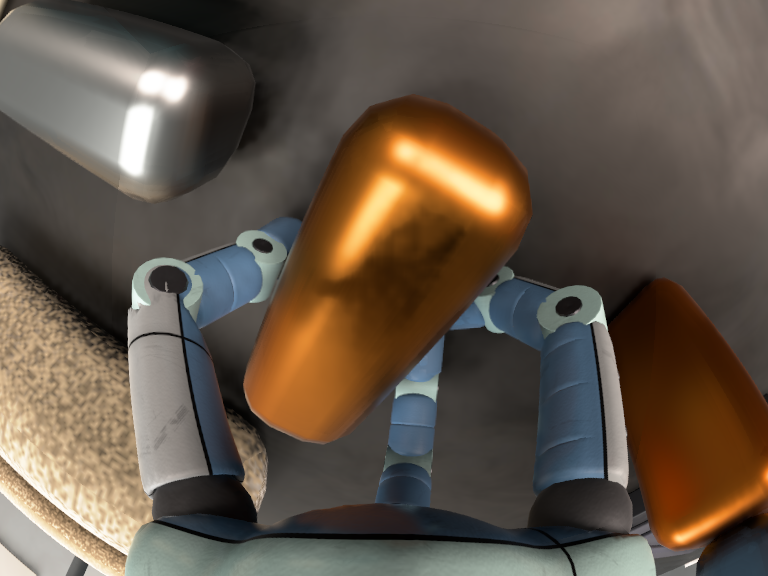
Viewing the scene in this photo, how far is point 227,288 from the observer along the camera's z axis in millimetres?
82

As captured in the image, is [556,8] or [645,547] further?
[556,8]

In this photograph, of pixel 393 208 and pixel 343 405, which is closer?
pixel 393 208

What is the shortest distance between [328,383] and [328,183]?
0.183 ft

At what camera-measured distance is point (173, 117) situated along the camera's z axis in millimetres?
64

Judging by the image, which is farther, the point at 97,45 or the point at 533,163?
the point at 533,163

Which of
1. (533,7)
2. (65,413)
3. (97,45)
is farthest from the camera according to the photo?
(65,413)

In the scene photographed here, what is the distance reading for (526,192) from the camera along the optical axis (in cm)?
6.7

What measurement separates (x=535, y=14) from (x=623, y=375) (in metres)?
0.124

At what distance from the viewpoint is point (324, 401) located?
0.102 m

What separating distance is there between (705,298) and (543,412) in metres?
0.132

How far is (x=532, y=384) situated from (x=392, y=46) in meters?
0.155

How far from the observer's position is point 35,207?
14.0 cm

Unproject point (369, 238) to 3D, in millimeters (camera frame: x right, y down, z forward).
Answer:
(-3, -10, 70)

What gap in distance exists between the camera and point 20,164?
0.404 feet

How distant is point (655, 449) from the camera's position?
0.245 ft

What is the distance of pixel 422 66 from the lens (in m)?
0.090

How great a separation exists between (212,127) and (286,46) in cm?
4.1

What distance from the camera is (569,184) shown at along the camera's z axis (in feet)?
0.336

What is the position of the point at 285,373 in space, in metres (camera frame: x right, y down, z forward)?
(-0.029, 0.026, 0.099)

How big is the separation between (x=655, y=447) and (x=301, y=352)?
11.1 cm

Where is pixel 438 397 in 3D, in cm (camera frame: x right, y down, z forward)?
(2.8, 5.5, 16.8)

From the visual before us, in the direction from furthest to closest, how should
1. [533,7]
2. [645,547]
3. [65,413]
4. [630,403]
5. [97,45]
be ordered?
[65,413], [630,403], [533,7], [97,45], [645,547]
